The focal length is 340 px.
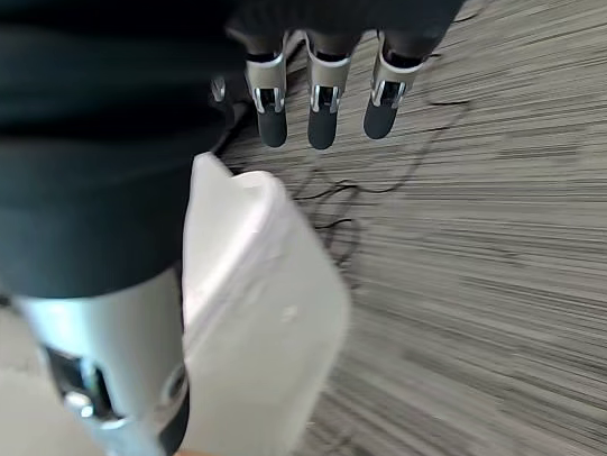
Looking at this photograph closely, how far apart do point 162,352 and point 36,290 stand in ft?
0.10

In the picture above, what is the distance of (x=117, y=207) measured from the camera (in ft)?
0.18

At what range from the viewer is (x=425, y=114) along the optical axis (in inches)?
33.82

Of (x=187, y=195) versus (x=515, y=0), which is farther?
(x=515, y=0)

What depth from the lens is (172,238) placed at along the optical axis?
70 mm

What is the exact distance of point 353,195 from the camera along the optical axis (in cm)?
87.7

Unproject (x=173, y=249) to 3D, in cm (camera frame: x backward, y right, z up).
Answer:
(-7.4, -2.8, -0.5)

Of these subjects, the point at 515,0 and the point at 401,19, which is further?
the point at 515,0

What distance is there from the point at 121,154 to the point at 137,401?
2.62 inches

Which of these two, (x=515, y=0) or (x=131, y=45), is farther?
(x=515, y=0)

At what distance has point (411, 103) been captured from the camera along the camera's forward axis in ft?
2.97

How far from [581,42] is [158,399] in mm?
957

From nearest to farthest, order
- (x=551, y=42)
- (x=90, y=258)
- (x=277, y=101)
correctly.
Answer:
(x=90, y=258) → (x=277, y=101) → (x=551, y=42)

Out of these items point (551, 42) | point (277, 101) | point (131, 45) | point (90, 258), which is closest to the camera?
point (131, 45)

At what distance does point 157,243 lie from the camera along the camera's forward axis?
67mm

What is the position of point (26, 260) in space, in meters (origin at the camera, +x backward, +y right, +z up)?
(-0.058, -0.047, -0.005)

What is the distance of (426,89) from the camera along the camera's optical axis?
898 mm

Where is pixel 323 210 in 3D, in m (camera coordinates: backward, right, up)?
(-0.921, 0.056, 0.047)

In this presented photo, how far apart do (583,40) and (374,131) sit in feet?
2.61

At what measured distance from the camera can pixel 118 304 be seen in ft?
0.23

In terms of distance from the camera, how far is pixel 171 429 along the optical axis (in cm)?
9.8
